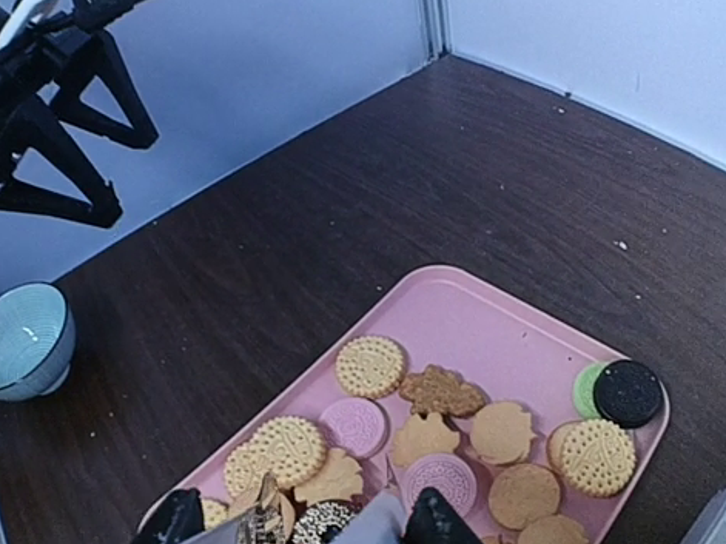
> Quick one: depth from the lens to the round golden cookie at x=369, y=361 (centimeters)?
around 34.7 centimeters
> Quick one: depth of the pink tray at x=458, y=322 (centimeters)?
around 36.3 centimeters
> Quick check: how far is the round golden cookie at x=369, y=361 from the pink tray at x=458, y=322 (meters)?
around 0.073 meters
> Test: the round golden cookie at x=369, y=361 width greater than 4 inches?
no
